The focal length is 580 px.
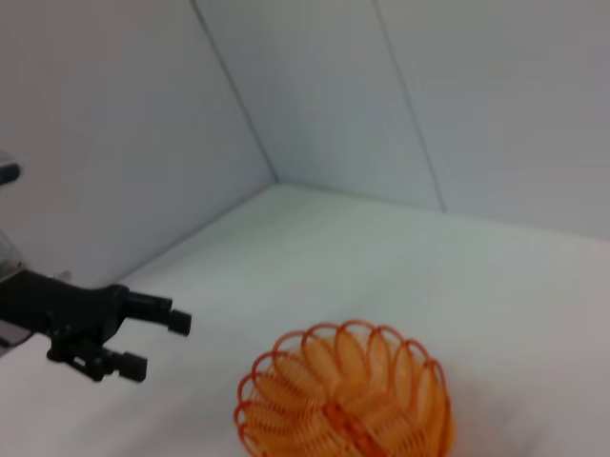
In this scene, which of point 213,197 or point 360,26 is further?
point 213,197

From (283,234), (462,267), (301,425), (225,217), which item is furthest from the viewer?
(225,217)

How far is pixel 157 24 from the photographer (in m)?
0.897

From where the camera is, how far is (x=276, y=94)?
849 mm

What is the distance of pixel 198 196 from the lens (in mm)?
968

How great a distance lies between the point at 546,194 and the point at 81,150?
65.0 cm

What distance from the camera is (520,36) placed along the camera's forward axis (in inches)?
18.47

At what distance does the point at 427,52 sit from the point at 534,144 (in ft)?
0.441

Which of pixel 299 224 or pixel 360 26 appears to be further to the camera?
pixel 299 224

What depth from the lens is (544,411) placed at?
1.236 feet

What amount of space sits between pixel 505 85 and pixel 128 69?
1.945 feet

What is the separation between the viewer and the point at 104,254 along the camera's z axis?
35.38 inches

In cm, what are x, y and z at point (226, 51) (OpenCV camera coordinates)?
(-13.3, -27.9, 90.7)

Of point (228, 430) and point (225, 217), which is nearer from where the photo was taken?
point (228, 430)

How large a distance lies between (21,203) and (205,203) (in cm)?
27.6

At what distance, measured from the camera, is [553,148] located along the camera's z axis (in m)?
0.503

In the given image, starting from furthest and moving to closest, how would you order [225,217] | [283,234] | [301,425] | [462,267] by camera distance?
[225,217] → [283,234] → [462,267] → [301,425]

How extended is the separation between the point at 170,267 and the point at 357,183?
315 millimetres

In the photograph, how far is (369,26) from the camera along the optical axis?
0.604 m

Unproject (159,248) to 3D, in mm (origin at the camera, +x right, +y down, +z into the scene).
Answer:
(-248, 30, 946)

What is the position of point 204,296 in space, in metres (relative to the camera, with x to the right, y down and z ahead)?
(-0.137, 0.085, 0.738)

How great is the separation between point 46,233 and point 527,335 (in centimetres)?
69.0

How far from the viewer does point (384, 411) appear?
1.372ft
